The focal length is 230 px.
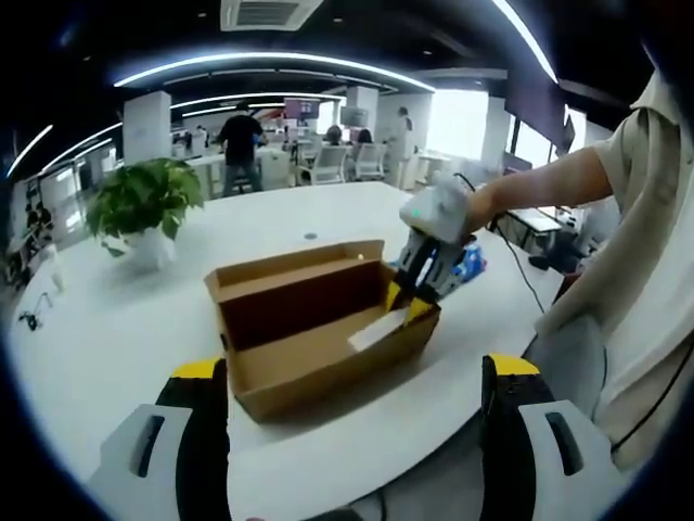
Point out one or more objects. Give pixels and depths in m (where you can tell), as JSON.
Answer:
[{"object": "open cardboard shoe box", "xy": [315, 326], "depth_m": 0.380}, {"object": "potted plant", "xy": [139, 213]}]

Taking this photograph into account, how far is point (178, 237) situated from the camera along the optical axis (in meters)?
0.612

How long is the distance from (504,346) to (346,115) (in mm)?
3823

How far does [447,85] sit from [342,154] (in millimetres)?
3978

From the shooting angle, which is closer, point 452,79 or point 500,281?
point 500,281

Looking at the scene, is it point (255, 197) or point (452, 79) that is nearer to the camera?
point (255, 197)

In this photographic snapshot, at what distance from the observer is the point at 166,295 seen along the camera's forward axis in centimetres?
38.4

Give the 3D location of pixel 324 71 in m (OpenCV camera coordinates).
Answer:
(-0.734, -4.495, 4.095)

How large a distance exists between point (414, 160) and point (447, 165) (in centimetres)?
122.2

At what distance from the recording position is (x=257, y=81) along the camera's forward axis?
4331mm

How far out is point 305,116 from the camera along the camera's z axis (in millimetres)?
2912

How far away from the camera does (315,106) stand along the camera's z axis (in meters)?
2.916

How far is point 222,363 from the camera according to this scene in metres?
0.092

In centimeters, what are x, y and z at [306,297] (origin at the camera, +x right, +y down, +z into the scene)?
(-7.9, 6.3, 36.1)

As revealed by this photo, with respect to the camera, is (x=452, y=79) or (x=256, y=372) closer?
(x=256, y=372)

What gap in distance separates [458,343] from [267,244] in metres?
0.534

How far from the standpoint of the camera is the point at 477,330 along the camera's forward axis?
15.34 inches

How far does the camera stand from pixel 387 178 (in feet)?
12.290
